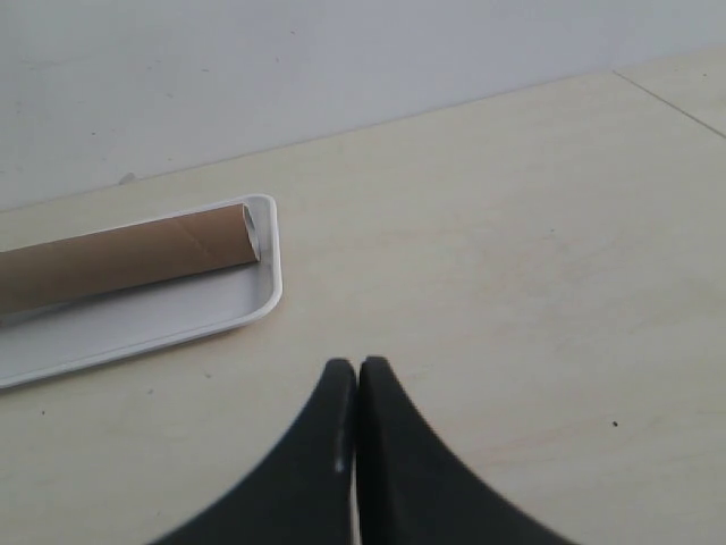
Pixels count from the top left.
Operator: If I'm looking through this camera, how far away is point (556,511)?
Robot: 0.273 metres
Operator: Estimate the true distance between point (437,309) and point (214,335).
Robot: 0.170 metres
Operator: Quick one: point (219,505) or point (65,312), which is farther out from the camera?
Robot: Point (65,312)
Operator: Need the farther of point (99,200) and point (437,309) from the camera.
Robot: Point (99,200)
